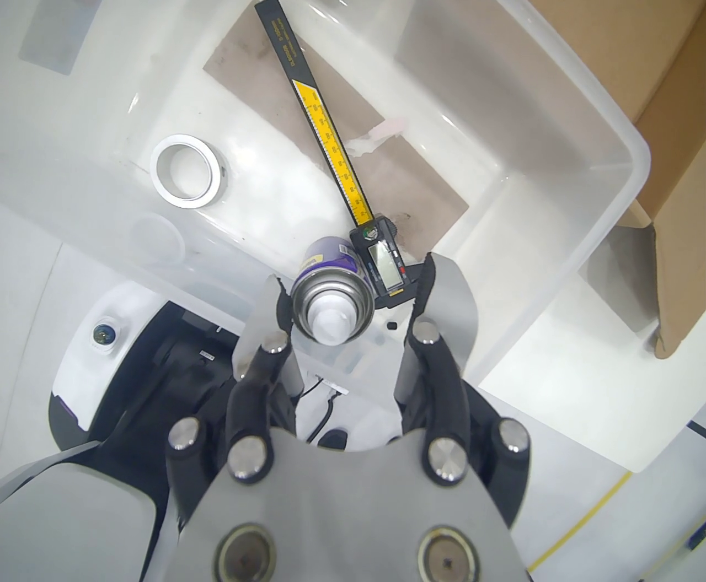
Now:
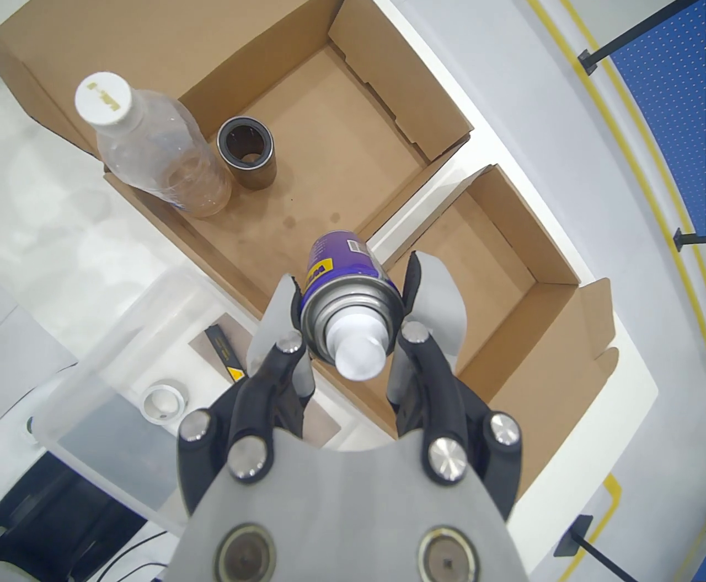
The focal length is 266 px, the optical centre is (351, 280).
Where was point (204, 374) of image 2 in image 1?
[240, 126]
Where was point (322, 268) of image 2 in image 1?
moved
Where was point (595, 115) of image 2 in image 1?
out of view
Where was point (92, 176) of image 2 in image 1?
out of view
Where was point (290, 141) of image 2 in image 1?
out of view
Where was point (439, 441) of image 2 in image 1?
on the gripper
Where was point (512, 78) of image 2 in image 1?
out of view
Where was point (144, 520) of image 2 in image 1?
hidden
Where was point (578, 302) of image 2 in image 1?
out of view
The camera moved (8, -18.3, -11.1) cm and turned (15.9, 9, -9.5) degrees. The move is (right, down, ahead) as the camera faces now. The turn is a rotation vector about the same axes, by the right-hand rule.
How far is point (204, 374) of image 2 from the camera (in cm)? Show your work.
Same point in image 1: (240, 126)
Lens distortion: small
Without the rotation = (240, 126) rotated by (-15.9, -9, 9.5) degrees = (225, 188)
Disparity in y = 188 - 374 = -186 px
Pixels from centre = 188 - 280 = -92 px
Depth = (focal length · move down - pixels from centre · move ahead) / disparity = (266 · (-18.3) - (-92) · (-11.1)) / (-186) = (-4867.8 - 1021.2) / (-186) = -5889 / (-186) = 31.7 cm
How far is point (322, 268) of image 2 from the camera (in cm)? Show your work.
Same point in image 1: it moved, so can't triangulate
Depth ≈ 11.1 cm
